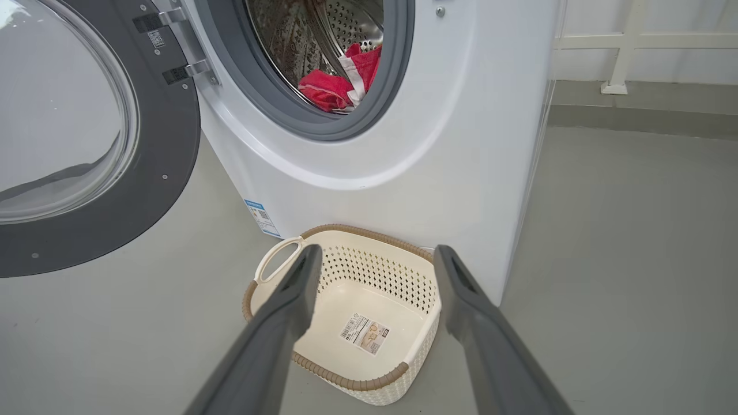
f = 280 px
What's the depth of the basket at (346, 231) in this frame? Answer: 518 millimetres.
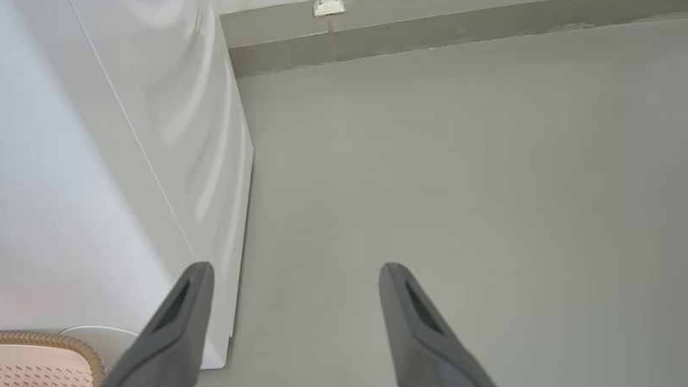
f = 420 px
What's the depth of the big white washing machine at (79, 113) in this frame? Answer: 228 millimetres.
